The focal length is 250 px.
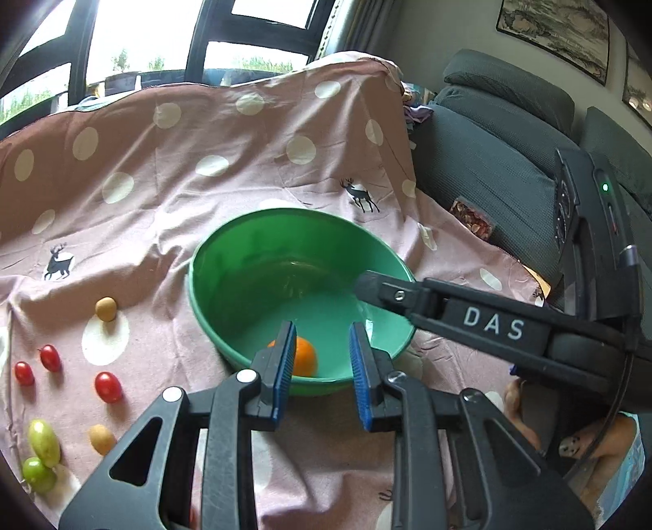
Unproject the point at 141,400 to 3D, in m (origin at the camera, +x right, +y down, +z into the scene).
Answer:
(-0.163, 0.117, 0.151)

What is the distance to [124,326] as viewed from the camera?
195 millimetres

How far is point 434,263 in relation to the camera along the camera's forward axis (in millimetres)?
437

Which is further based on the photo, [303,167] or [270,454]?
[303,167]

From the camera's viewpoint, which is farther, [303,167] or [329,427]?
[303,167]

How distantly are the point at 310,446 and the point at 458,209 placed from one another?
58.7cm

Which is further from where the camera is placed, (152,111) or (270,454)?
(152,111)

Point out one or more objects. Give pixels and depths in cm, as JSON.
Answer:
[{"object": "pink dotted cloth", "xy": [245, 163], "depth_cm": 46.5}]

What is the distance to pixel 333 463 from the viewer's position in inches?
6.15

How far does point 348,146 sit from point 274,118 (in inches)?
7.30

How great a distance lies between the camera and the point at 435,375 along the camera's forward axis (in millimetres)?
240

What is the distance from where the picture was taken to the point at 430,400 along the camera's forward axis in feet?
0.212

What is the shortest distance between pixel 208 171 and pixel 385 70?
1.704ft

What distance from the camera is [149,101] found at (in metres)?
0.345

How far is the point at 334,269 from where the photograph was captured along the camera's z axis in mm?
308

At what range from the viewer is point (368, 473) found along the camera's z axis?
14.5 centimetres

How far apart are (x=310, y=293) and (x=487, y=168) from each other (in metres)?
0.626

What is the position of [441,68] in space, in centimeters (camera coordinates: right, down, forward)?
(52.9, -91.2, 78.8)
